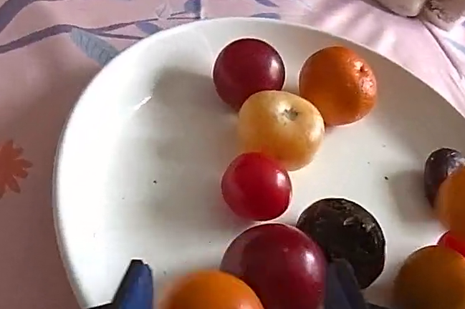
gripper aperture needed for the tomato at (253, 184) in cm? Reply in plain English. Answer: 3.1 centimeters wide.
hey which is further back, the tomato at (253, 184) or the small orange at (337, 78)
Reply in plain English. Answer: Probably the small orange.
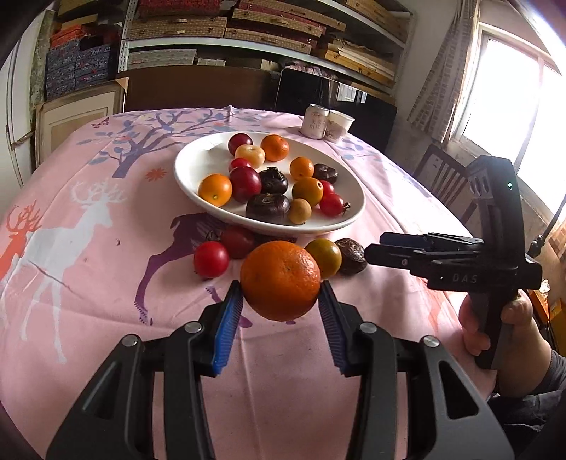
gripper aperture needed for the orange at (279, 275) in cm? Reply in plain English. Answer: 4.2 centimeters wide.
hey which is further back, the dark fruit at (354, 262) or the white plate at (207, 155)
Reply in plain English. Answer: Probably the white plate.
